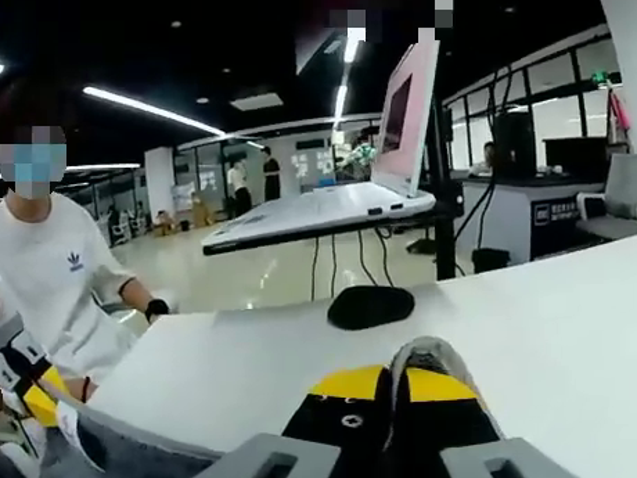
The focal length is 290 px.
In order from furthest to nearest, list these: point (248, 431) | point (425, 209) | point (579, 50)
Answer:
point (579, 50)
point (425, 209)
point (248, 431)

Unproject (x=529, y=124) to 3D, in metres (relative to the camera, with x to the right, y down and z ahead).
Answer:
(1.704, -0.980, 1.835)

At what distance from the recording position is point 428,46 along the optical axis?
283 millimetres

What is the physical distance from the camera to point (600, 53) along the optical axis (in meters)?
1.503

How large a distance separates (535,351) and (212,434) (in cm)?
28.6

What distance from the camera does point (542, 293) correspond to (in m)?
0.292

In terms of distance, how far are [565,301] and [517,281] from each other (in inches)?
3.44

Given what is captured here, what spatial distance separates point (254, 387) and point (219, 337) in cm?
12.1

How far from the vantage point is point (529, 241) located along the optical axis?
5.050 feet

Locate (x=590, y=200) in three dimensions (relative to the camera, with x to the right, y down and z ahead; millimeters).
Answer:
(1827, -268, 1349)

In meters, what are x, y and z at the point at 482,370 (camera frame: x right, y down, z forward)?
(0.132, 0.114, 0.201)

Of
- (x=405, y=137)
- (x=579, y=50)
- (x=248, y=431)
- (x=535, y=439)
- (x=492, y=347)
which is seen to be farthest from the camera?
(x=579, y=50)

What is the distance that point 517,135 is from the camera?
76.18 inches

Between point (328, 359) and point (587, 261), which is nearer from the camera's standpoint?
point (328, 359)

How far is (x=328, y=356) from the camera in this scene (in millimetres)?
273

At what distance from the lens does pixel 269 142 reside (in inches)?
205.64

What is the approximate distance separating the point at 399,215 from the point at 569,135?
371.3 cm

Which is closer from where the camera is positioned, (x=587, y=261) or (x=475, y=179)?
(x=587, y=261)

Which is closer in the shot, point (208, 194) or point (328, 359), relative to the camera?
point (328, 359)

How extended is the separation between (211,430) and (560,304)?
0.386m

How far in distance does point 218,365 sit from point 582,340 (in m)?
0.372

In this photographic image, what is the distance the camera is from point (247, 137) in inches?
207.84

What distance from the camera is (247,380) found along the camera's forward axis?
0.253 meters
